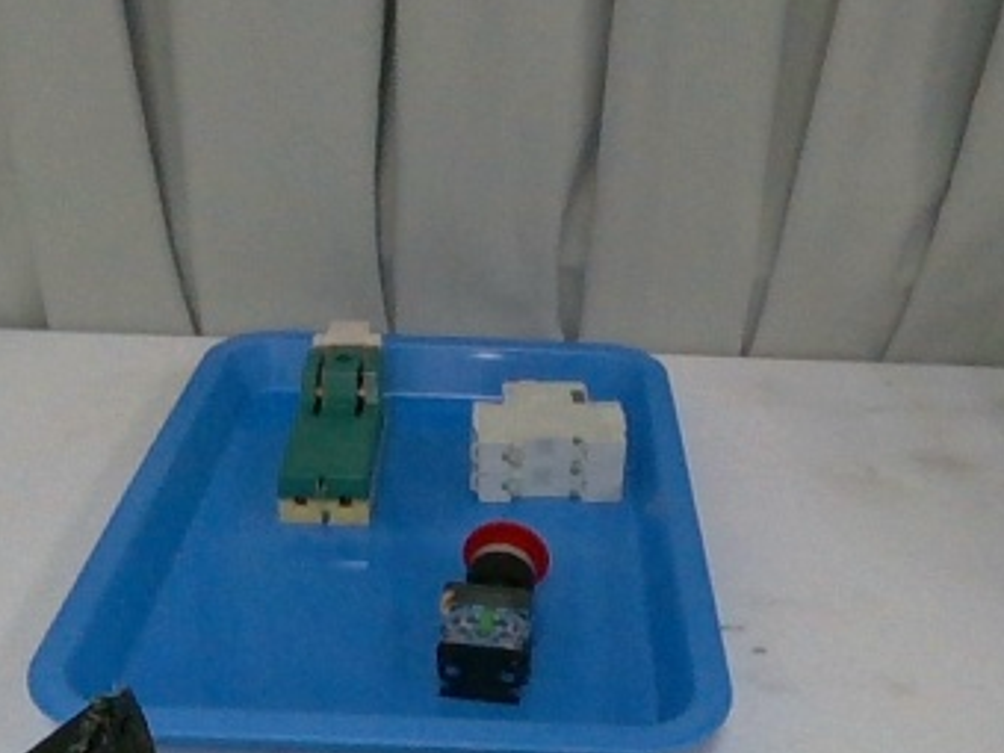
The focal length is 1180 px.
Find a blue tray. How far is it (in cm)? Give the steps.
Pixel: (255, 633)
Edge pixels: (105, 531), (704, 559)
Span in the image = √((704 - 105)² + (559 - 531)²) = 600 px
Physical span ≈ 26.0 cm
Depth = focal length × physical span / span in the image = 1180 × 26.0 / 600 = 51.1 cm
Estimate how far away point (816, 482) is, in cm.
62.2
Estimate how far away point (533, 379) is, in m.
0.682
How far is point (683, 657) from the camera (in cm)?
46.3
